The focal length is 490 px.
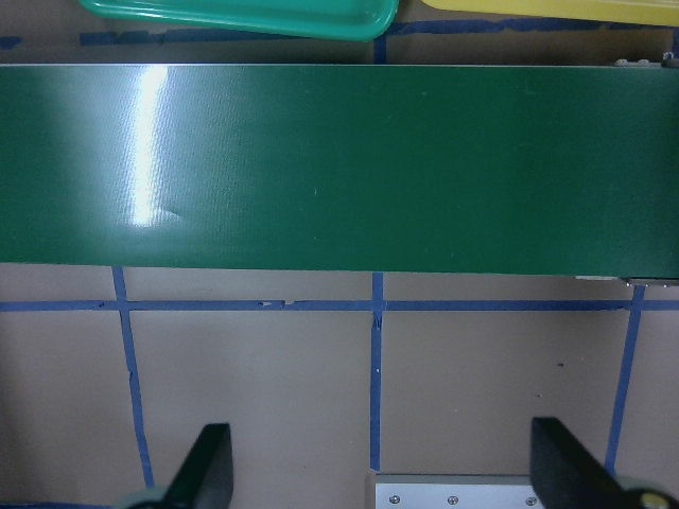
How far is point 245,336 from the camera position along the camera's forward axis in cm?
48.4

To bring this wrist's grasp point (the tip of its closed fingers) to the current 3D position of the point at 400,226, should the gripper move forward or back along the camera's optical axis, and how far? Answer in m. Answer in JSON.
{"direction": "forward", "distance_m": 0.212}

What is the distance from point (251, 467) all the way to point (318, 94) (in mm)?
398

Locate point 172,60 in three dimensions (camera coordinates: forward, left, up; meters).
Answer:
(0.413, 0.146, 0.161)

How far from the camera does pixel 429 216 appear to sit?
0.369m

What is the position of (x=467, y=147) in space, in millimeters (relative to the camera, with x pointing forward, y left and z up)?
(355, -88, 75)

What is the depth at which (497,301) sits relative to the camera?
18.16 inches

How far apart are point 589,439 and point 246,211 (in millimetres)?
415

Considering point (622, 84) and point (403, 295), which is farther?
point (403, 295)

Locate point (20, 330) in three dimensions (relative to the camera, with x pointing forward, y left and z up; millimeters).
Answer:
(493, 328, -80)

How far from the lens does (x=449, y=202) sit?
14.39 inches

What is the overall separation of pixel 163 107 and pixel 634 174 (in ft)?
1.133

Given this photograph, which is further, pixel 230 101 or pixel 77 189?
pixel 77 189

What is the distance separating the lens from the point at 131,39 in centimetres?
40.9

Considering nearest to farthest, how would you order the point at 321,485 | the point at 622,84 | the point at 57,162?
the point at 622,84 < the point at 57,162 < the point at 321,485

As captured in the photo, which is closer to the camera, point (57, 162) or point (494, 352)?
point (57, 162)

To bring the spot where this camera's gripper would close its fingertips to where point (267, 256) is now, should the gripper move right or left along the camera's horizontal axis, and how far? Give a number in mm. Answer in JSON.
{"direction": "left", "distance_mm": 72}

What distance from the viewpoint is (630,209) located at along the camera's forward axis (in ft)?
1.181

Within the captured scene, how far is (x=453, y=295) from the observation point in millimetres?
461

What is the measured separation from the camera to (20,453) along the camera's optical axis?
53.9 cm

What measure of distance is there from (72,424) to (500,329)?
45.8 centimetres

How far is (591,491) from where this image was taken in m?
0.110

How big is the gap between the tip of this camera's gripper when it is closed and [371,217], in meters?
0.228

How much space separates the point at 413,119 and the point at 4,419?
53.0 cm

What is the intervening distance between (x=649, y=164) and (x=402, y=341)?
0.256m

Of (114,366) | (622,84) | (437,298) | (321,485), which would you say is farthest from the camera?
(321,485)

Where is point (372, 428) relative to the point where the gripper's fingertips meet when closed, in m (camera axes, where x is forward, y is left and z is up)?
(0.349, -0.017, -0.124)
